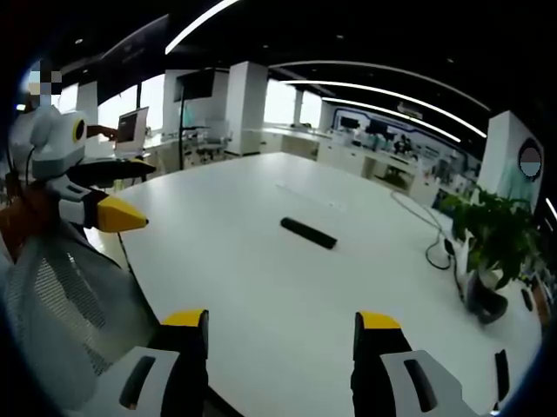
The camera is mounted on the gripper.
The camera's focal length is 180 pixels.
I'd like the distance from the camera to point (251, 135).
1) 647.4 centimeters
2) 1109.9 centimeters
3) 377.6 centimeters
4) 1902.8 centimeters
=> 3)
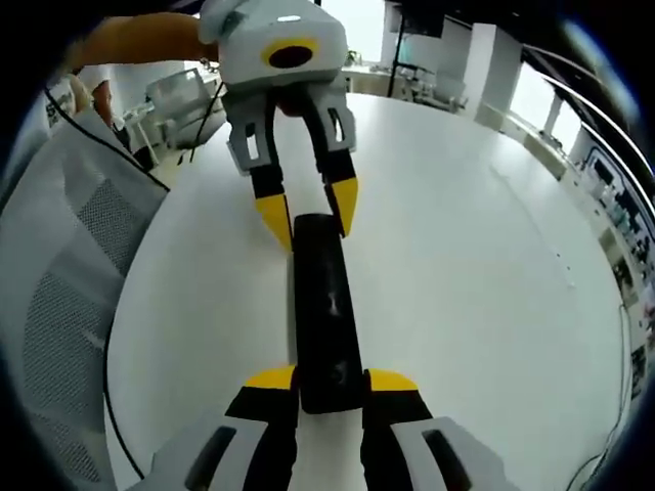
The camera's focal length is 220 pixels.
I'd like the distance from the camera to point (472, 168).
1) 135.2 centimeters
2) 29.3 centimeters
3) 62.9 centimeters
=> 2)
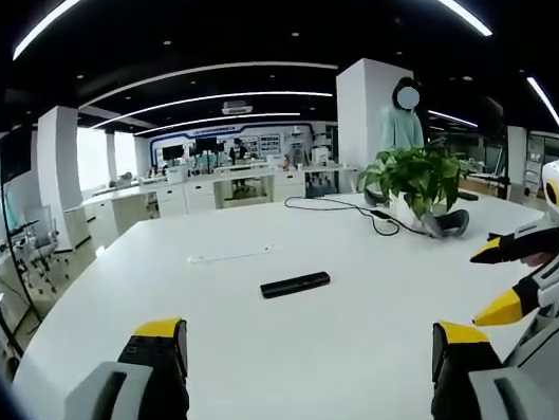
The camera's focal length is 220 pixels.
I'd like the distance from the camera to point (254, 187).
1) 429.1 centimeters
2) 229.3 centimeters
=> 1)
